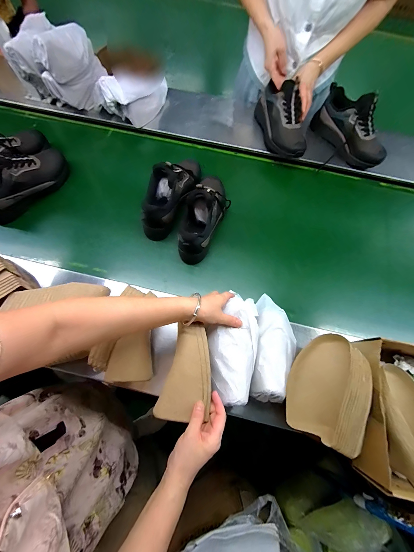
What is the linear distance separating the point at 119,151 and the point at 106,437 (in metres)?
1.003

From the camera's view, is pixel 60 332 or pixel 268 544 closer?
pixel 60 332

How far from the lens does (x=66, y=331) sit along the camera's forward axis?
29.0cm

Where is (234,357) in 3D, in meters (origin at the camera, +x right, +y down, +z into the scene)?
(0.054, 0.160, 0.423)

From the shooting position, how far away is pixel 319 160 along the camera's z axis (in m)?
0.738

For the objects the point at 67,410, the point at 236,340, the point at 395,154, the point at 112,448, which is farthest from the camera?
the point at 395,154

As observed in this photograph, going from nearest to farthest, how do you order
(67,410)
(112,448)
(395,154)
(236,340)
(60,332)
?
(60,332)
(236,340)
(67,410)
(112,448)
(395,154)

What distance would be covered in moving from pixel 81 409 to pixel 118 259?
46.1 cm

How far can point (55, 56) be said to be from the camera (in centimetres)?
62.3

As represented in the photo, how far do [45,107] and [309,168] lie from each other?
1.001 metres

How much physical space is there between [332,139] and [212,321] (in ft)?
2.410

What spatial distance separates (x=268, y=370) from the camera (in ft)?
1.445

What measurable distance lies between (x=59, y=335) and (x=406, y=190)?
1024 mm

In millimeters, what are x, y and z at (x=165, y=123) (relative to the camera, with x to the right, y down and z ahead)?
(-151, -560, 792)

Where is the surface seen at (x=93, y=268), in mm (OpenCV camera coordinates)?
(-322, -22, 611)

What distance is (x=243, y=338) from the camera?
448 mm

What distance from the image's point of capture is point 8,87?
1096 millimetres

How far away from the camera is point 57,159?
67.6 cm

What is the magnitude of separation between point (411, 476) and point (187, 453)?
1.352 feet

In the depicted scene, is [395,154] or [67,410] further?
[395,154]

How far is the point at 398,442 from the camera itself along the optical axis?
0.413 m

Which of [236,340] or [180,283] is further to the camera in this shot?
[180,283]

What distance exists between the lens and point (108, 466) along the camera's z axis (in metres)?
0.592
